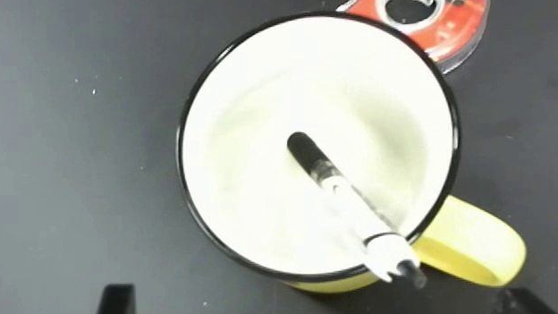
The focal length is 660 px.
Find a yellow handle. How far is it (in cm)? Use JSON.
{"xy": [469, 245], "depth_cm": 21.5}
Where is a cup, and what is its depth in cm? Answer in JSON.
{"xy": [322, 75], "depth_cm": 23.3}
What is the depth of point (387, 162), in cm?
22.5
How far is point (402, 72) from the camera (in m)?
0.220
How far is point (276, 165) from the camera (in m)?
0.233
